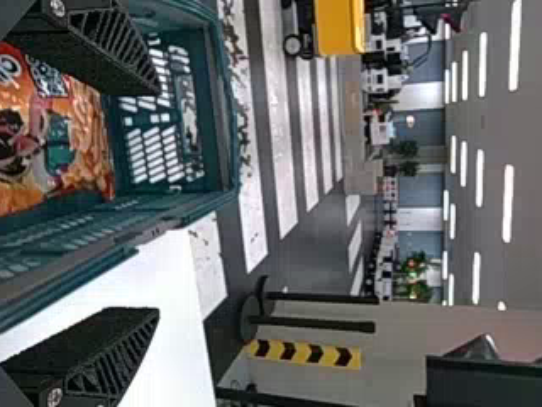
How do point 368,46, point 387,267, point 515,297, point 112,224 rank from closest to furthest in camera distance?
point 112,224 < point 515,297 < point 368,46 < point 387,267

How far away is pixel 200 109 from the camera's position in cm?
42.1

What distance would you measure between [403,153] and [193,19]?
13.56 metres

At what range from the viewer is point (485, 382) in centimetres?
142.6

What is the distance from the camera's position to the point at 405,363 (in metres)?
2.24

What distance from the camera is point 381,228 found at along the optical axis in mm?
13488

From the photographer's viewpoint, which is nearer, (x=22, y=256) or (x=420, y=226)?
(x=22, y=256)

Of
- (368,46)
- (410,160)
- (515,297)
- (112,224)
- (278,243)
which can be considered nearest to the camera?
(112,224)

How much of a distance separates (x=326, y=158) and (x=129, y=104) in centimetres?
472.4

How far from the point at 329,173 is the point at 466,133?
585.1 centimetres

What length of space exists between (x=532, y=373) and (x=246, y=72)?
2.38 metres

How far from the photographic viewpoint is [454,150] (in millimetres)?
10986

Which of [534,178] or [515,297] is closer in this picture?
[534,178]

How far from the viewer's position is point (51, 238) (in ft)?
1.01

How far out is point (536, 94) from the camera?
4.35 m

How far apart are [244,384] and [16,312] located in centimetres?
264.9

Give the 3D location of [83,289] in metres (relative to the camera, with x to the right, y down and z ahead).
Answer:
(-0.207, 0.095, 0.423)

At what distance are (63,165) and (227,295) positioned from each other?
210.5cm

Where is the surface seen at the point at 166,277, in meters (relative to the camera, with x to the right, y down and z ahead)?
(-0.154, 0.110, 0.562)

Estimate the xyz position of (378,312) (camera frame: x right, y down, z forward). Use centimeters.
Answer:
(85.6, 86.8, 285.7)

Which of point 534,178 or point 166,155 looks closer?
point 166,155

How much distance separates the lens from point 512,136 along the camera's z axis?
17.375ft

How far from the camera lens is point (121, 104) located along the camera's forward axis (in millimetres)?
459
